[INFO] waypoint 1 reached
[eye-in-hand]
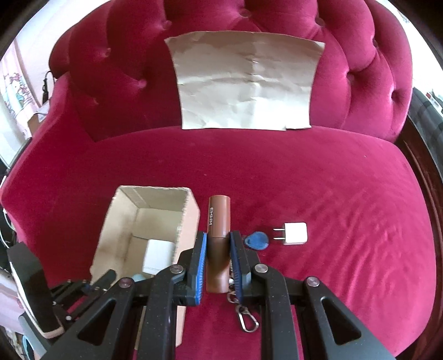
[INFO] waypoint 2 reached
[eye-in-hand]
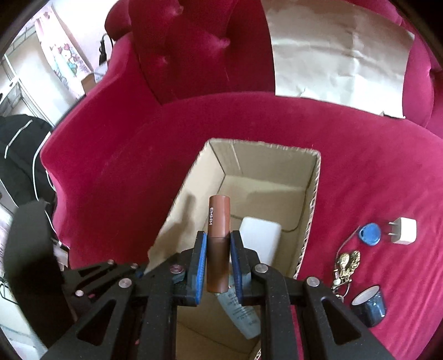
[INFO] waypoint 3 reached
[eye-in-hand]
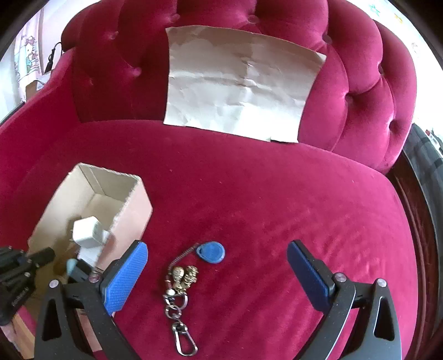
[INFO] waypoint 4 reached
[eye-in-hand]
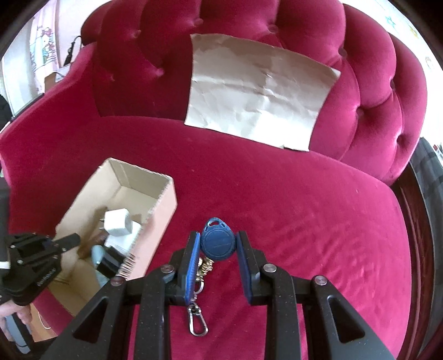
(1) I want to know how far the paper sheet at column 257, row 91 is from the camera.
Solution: 32.4 centimeters
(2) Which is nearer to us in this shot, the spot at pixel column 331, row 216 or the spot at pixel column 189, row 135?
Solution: the spot at pixel column 331, row 216
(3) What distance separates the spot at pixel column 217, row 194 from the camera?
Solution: 27.9 centimeters
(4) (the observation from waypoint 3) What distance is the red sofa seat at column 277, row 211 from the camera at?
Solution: 23.7 centimeters
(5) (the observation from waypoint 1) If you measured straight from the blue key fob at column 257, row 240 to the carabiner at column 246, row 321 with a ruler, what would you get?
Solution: 11.8 centimeters
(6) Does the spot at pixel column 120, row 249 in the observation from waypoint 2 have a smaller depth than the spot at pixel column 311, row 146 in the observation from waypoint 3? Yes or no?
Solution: yes
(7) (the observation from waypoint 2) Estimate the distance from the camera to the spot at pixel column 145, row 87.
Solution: 44.4 centimeters
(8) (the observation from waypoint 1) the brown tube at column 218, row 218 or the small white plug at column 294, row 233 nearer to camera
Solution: the brown tube
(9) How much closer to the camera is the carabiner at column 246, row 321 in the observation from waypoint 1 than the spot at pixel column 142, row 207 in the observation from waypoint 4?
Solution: 7.3 centimeters
